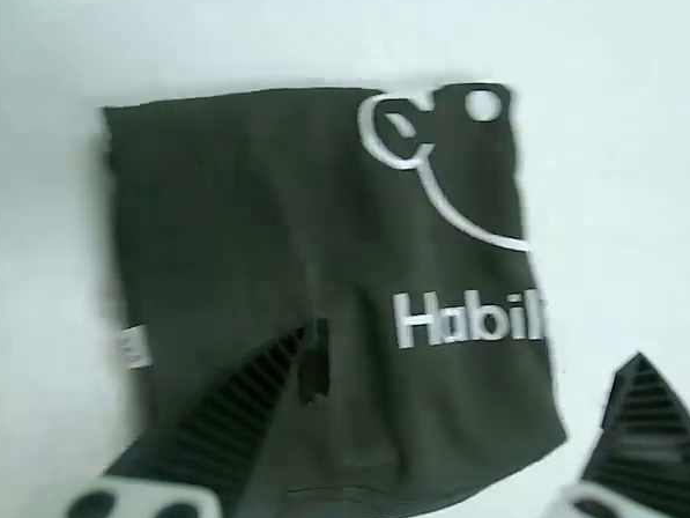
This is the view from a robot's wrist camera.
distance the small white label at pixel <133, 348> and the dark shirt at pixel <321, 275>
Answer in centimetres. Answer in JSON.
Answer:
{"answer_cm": 7.4}
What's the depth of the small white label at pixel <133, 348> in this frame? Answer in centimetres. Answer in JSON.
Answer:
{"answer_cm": 19.3}
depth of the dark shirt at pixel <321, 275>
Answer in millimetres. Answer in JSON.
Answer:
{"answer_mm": 197}
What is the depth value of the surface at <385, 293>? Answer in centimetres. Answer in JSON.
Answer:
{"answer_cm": 19.8}
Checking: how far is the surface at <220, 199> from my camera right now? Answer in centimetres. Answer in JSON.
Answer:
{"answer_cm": 19.0}
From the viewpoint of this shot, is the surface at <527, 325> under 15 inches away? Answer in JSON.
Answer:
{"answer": true}
